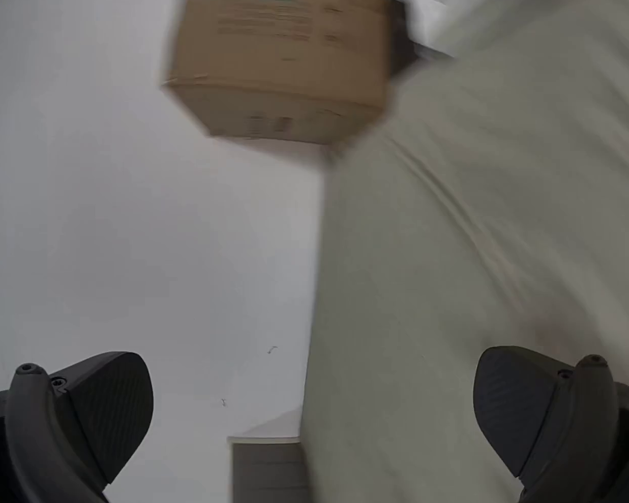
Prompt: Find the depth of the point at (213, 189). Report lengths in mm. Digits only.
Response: 1094

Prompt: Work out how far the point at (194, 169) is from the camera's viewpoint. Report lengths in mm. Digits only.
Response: 1060

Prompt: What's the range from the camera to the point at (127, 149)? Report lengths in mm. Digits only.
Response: 976

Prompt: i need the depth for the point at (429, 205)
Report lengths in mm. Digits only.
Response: 456

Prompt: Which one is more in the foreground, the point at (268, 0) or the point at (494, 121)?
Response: point at (494, 121)

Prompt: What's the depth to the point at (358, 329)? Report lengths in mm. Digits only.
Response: 732

